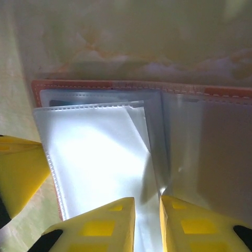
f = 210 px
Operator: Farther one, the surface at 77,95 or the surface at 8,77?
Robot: the surface at 8,77
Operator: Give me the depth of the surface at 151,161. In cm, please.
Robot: approx. 9 centimetres
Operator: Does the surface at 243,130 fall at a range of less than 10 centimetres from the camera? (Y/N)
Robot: Y
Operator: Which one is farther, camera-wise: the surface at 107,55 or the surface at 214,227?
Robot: the surface at 107,55
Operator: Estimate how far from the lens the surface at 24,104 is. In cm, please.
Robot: approx. 14 centimetres
